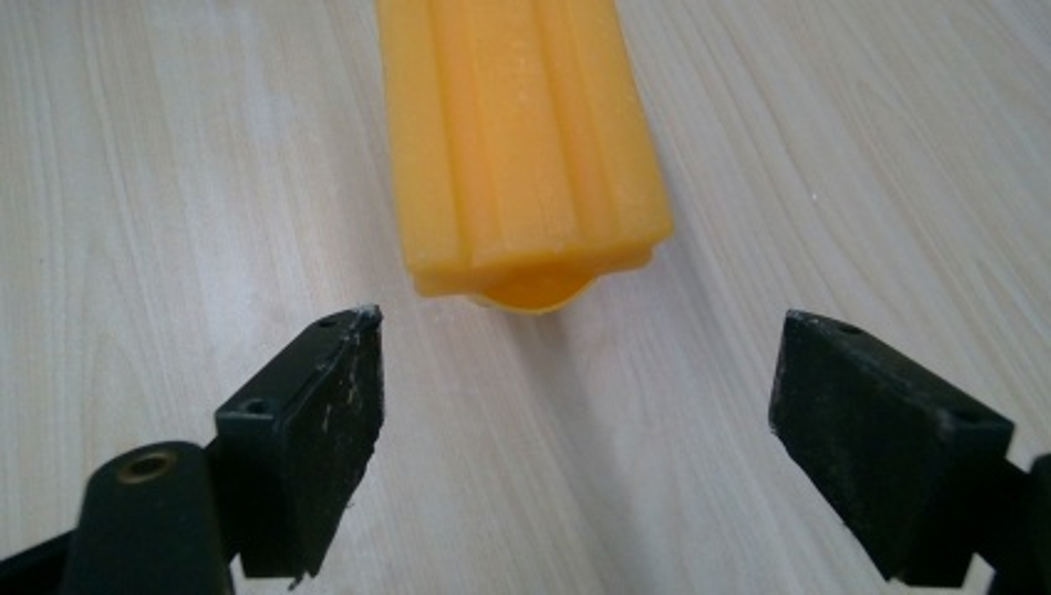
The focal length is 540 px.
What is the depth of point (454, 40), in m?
0.154
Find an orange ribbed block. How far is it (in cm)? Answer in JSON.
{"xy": [534, 211], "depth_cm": 13.9}
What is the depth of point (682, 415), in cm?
21.4
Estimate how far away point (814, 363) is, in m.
0.086
